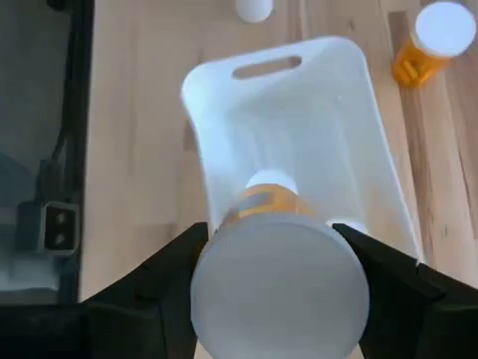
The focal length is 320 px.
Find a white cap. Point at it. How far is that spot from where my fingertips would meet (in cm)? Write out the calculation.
Where the fingertips would meet: pixel (274, 235), depth ≈ 10.9 cm
White cap: pixel (444, 23), depth ≈ 25.1 cm
Ahead = object depth − fingertip depth = 25.1 − 10.9 = 14.2 cm
Right of the fingertips ≈ 14.8 cm
Down from the fingertips ≈ -14.2 cm
Distance = √(ahead² + right² + down²) = √(14.2² + 14.8² + (-14.2)²) = 24.9 cm
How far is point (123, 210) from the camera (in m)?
0.311
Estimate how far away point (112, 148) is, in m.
0.326
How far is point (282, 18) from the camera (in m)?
0.340
